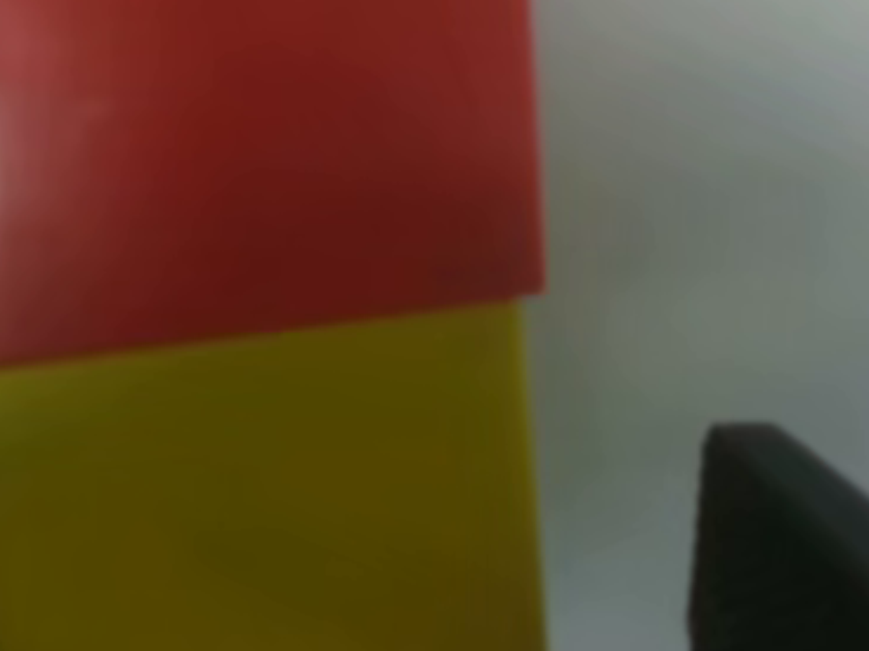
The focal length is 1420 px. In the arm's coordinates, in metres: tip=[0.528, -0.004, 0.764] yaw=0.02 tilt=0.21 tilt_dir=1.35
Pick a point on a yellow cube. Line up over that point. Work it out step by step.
Yellow cube: pixel (246, 510)
Spot straight below the gripper: (331, 517)
Error right in the picture ≈ -0.008 m
Error up in the picture ≈ 0.009 m
Picture right, in the arm's axes = (cos(yaw), sin(yaw)) = (cos(0.02), sin(0.02)) = (1.000, 0.020)
Picture up, in the arm's axes = (-sin(yaw), cos(yaw)) = (-0.020, 1.000)
Move = error right · picture right + error up · picture up = -0.008 · (1.000, 0.020) + 0.009 · (-0.020, 1.000) = (-0.008, 0.009) m
Target = tip + move = (0.528, -0.004) + (-0.008, 0.009) = (0.520, 0.005) m
Length of the move = √((-0.008)² + 0.009²) = 0.012 m
Already lined up (within 0.02 m)? 0.012 < 0.02, so yes
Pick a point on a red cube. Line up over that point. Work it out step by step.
Red cube: pixel (223, 12)
Spot straight below the gripper: (331, 517)
Error right in the picture ≈ -0.009 m
Error up in the picture ≈ 0.044 m
Picture right, in the arm's axes = (cos(yaw), sin(yaw)) = (cos(0.02), sin(0.02)) = (1.000, 0.020)
Picture up, in the arm's axes = (-sin(yaw), cos(yaw)) = (-0.020, 1.000)
Move = error right · picture right + error up · picture up = -0.009 · (1.000, 0.020) + 0.044 · (-0.020, 1.000) = (-0.010, 0.044) m
Target = tip + move = (0.528, -0.004) + (-0.010, 0.044) = (0.518, 0.040) m
Length of the move = √((-0.010)² + 0.044²) = 0.045 m
Already lined up (within 0.02 m)? 0.045 ≥ 0.02, so no
